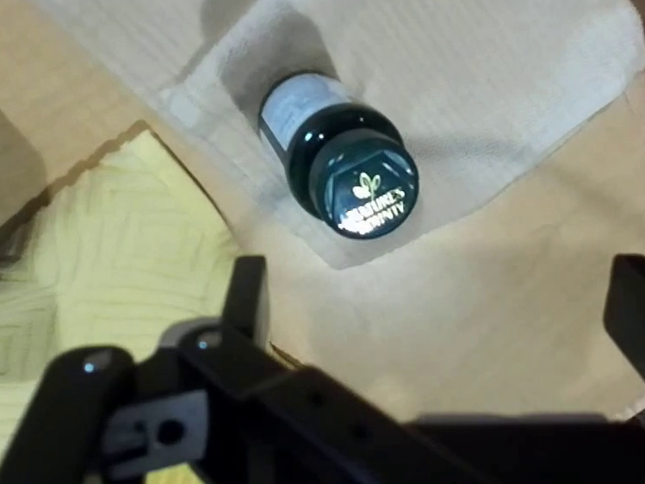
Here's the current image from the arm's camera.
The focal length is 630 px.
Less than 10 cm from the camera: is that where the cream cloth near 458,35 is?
No
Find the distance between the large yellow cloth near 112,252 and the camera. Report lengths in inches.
It's 12.7 in away.
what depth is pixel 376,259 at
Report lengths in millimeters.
374 mm, roughly.
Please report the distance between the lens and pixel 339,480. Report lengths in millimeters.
Maybe 80 mm.
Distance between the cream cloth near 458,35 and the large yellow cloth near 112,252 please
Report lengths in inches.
Around 8.2 in, point to point.
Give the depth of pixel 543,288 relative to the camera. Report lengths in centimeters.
41.0 cm, roughly.
